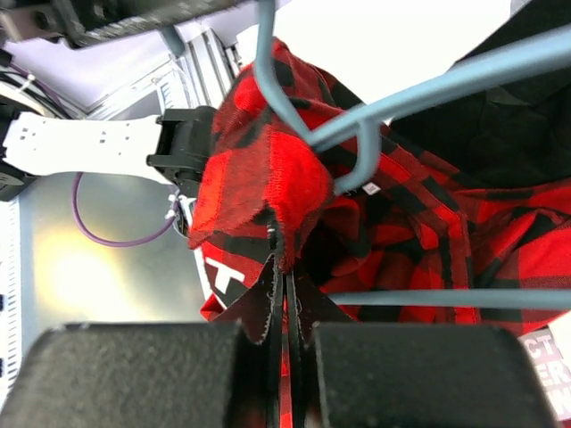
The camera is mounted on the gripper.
What's the camera depth reading for the surface at <37, 288> (millimeters)? Tell me briefly.
Answer: Depth: 567 mm.
Which of the surface at <546, 29> or the surface at <466, 271> is the shorter distance from the camera? Answer in a sentence.
Answer: The surface at <546, 29> is closest.
What distance is there between the surface at <546, 29> and the surface at <37, 288> (millimeters)? Tell me briefly.
Answer: About 702 mm, straight-line.
How far is the surface at <116, 299> away from the surface at <466, 271> (millimeters)? Answer in a sentence.
Answer: The distance is about 464 mm.
The surface at <437, 81> is it farther from camera than the surface at <242, 26>? Write 1 for yes and 0 for no.
Answer: 0
Give me the direct distance from the surface at <242, 26> to the surface at <437, 81>. In millimeters, please. Tell me briefly.
Answer: Around 599 mm, point to point.
please estimate depth for the surface at <116, 299>
In millimeters, please. Tell me briefly.
Answer: Close to 503 mm.
